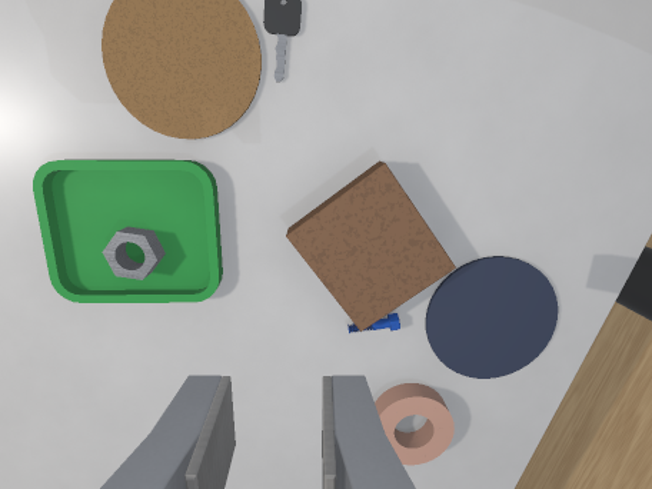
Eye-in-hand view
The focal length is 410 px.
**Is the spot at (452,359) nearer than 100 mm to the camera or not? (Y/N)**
N

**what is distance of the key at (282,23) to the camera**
The estimated depth of the key at (282,23) from the camera is 10.3 in.

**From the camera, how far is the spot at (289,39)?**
The depth of the spot at (289,39) is 10.6 in.

